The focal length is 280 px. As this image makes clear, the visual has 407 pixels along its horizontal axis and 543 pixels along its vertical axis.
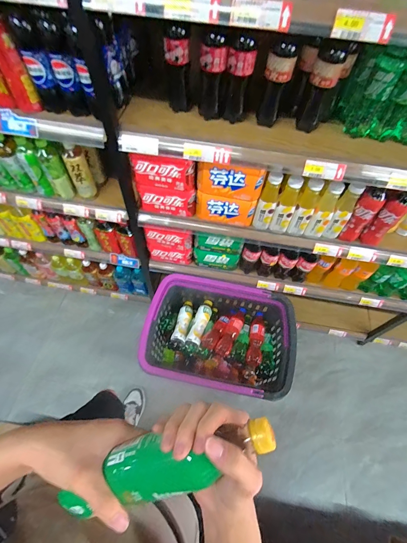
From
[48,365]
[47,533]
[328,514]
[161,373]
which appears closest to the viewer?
[47,533]

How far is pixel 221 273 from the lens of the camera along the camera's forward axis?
3.994ft

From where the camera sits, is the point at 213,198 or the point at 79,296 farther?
the point at 79,296

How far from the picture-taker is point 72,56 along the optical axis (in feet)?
1.98

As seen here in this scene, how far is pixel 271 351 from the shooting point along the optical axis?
121.2 cm

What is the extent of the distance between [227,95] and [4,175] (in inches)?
30.67

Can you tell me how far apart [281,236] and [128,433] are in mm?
806

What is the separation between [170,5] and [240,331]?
3.558ft

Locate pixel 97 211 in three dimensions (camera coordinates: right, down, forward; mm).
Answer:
(-370, -209, 964)

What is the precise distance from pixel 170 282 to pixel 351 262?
718 millimetres

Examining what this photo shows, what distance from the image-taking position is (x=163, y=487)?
27.3 cm

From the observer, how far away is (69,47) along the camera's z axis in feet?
1.95

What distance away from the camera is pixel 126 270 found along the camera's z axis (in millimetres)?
1418

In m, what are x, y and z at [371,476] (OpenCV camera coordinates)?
(0.819, 0.996, 1.347)

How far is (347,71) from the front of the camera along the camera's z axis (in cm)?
63.7

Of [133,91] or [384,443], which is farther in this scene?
[384,443]

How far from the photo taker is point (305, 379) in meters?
1.49

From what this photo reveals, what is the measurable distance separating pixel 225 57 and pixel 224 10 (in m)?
0.16

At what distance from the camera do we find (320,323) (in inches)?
61.20

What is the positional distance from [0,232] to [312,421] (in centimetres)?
172.0

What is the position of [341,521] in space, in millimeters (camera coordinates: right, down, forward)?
(618, 1119, 1241)

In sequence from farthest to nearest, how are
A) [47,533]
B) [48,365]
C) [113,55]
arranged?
[48,365]
[113,55]
[47,533]

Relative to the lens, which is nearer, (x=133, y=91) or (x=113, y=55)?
(x=113, y=55)
